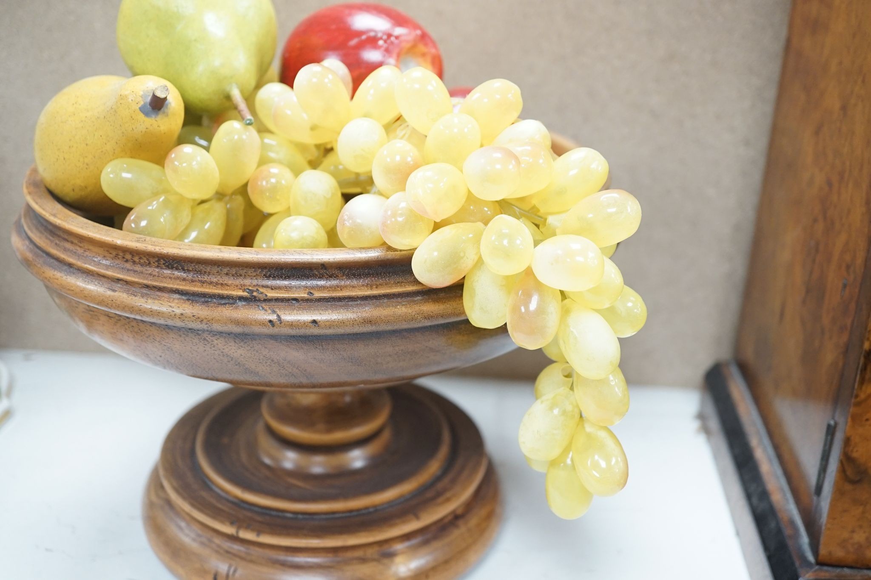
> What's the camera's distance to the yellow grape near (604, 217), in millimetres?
~408 mm
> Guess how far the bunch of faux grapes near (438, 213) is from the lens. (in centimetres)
~40.6 cm
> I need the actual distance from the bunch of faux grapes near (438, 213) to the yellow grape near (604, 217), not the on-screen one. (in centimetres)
~6.0 cm
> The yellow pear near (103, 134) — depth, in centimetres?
~46.5 cm
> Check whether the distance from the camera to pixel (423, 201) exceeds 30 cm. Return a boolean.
true
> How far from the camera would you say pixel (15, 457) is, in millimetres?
~576 mm
